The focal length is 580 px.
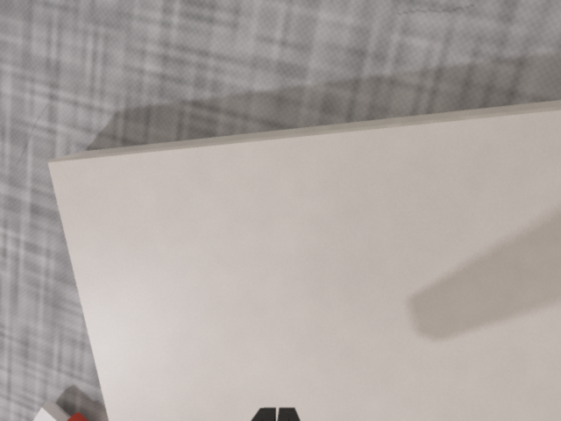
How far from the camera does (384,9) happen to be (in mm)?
171

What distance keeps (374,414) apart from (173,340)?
0.238 feet

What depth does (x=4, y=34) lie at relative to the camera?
22.0cm

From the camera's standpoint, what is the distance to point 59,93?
0.218 metres

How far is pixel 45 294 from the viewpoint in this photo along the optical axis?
0.246 metres

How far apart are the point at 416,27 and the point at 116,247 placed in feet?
0.399

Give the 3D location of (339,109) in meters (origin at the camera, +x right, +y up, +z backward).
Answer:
(0.019, 0.032, -0.183)

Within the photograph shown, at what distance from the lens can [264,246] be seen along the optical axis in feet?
0.595

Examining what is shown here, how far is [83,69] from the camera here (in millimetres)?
212

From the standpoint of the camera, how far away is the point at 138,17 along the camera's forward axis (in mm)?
199

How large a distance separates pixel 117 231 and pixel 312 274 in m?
0.070

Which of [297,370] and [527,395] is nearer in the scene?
[527,395]

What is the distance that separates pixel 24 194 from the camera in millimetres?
236

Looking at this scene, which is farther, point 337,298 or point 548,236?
point 337,298

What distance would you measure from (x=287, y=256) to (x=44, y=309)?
12.6 centimetres

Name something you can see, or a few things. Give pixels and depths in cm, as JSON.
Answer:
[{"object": "box", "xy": [384, 267], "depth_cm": 16.9}]

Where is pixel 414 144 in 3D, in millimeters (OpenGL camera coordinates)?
(37, 18, -157)
